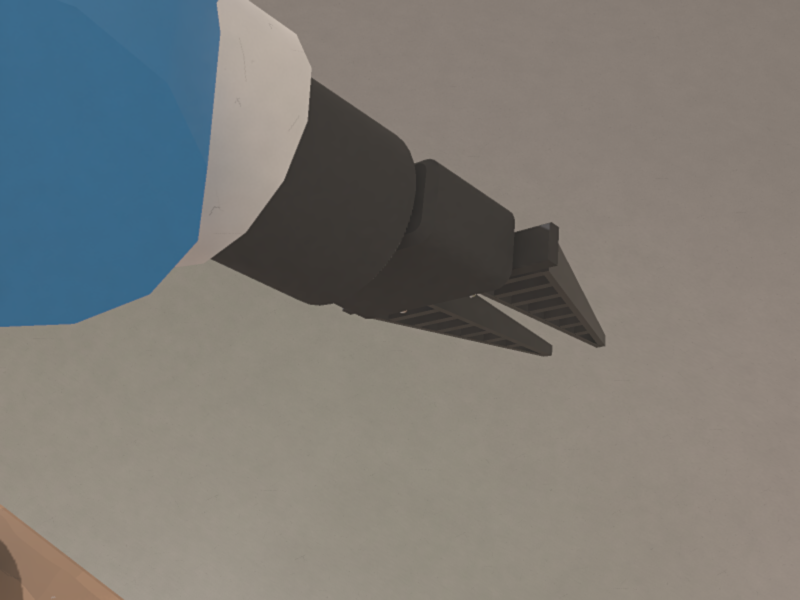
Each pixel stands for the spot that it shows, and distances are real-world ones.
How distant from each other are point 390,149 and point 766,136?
2261mm

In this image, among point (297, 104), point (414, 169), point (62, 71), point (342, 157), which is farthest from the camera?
point (414, 169)

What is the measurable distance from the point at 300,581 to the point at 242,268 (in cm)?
137.7

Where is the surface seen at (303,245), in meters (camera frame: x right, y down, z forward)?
(-0.030, -0.017, 0.316)

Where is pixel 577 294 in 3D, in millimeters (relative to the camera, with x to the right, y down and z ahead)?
(71, -2, 405)

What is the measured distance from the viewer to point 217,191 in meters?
0.282

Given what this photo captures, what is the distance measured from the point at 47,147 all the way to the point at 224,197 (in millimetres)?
62

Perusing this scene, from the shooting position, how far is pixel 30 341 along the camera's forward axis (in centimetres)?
193.7

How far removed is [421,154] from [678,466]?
3.079ft

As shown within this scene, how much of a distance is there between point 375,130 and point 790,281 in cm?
192.6

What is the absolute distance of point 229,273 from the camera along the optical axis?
6.778 feet

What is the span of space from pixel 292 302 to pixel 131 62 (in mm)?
1809

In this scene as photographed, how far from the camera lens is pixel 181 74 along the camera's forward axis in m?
0.231

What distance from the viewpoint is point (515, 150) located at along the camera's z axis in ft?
7.689

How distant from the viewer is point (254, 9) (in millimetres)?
298

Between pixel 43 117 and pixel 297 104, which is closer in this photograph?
pixel 43 117

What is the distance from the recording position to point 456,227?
344 millimetres

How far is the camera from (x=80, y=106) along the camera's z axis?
22.2cm

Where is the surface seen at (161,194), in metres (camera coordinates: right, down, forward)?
(-0.057, -0.025, 0.243)

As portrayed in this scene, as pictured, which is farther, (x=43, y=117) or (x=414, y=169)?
(x=414, y=169)

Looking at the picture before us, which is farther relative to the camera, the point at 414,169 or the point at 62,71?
the point at 414,169

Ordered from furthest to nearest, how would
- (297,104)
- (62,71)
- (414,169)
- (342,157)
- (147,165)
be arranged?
(414,169) → (342,157) → (297,104) → (147,165) → (62,71)

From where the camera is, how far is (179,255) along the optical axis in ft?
0.847
